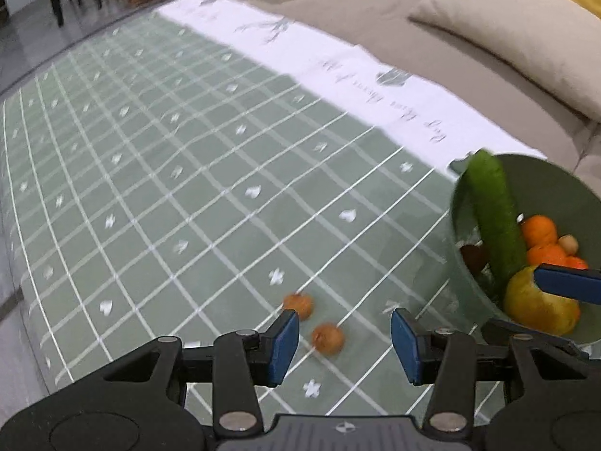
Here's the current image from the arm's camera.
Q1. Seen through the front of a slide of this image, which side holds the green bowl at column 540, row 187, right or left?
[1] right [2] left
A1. 1

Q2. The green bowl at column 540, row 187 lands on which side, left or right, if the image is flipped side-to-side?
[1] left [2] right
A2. 1

